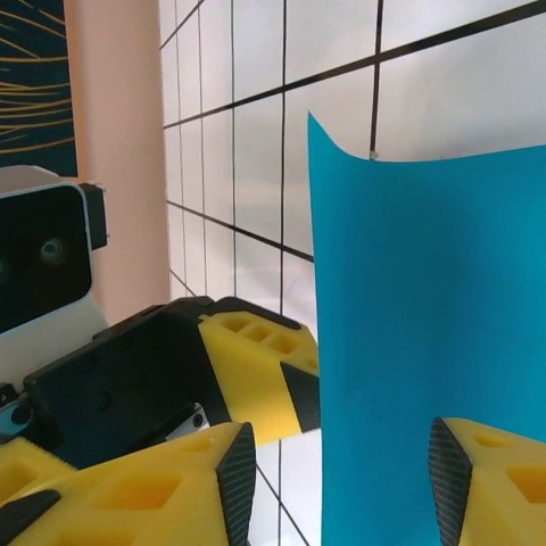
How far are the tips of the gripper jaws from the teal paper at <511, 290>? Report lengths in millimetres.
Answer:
About 82 millimetres.
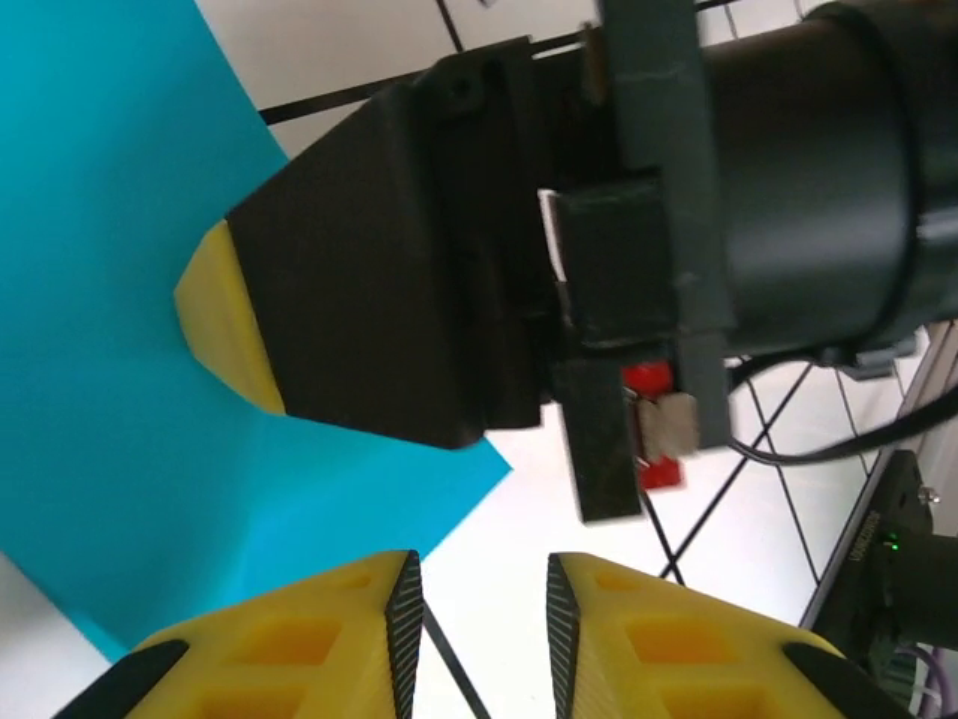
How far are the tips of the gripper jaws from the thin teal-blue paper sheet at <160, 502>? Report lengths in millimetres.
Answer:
About 75 millimetres.
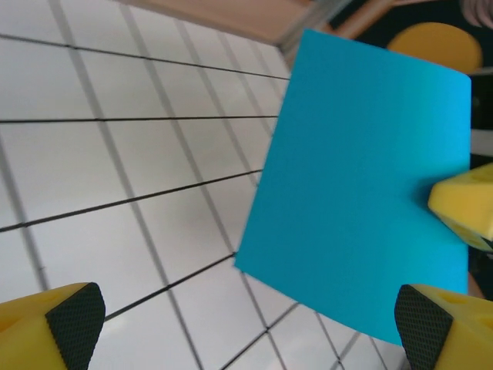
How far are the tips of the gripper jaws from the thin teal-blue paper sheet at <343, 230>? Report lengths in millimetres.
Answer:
About 124 millimetres.
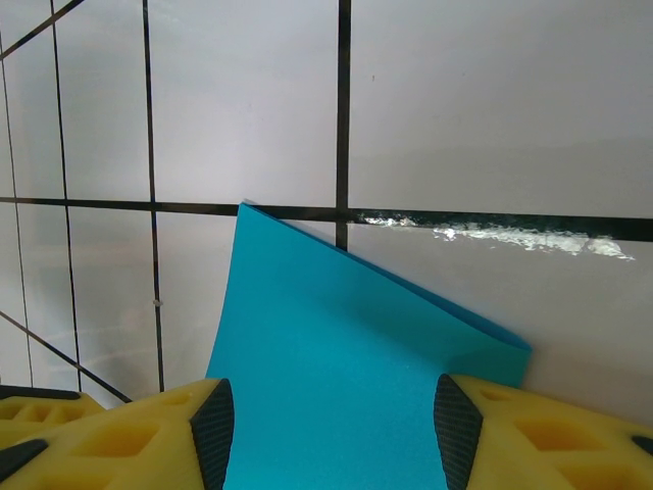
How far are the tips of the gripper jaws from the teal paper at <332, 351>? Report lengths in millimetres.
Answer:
About 22 millimetres.
